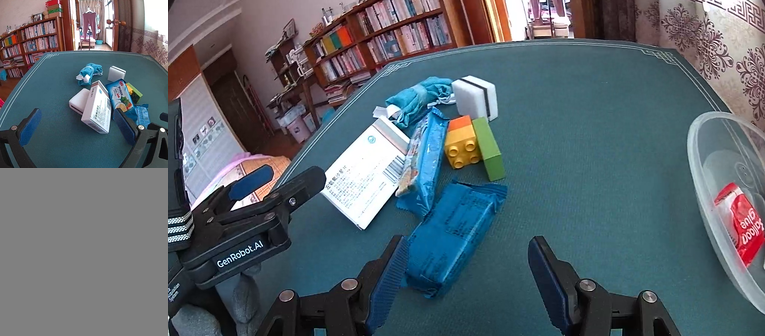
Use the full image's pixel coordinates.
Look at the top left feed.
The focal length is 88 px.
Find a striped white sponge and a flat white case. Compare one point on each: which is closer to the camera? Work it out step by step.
Striped white sponge: pixel (117, 73), depth ≈ 25.4 cm
Flat white case: pixel (79, 102), depth ≈ 19.2 cm
Comparison: 19.2 < 25.4
Closer: flat white case
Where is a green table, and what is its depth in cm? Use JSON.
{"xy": [52, 85], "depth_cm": 28.8}
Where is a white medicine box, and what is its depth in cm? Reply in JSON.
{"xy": [97, 108], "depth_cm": 14.9}
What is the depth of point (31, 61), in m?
1.519
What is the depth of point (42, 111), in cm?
20.9
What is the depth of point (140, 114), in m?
0.154
